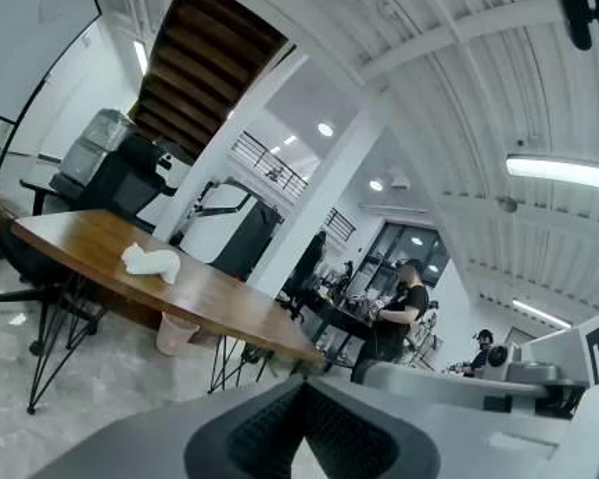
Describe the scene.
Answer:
A tilted wide-angle view shows a bright indoor workspace with a white ribbed ceiling, pillars and a staircase. A wooden table with thin dark metal legs holds a white animal-shaped object, with dark office chairs nearby. People in dark tops are further back, and the dark gripper is at the bottom.
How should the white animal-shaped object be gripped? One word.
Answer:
Gently
Is it the pink bin at x=179, y=331 or the spot at x=241, y=169 that's farther from the camera?
Answer:
the spot at x=241, y=169
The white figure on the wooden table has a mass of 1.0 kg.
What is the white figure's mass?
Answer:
1.0 kg
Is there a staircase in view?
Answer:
Yes, at the top left.
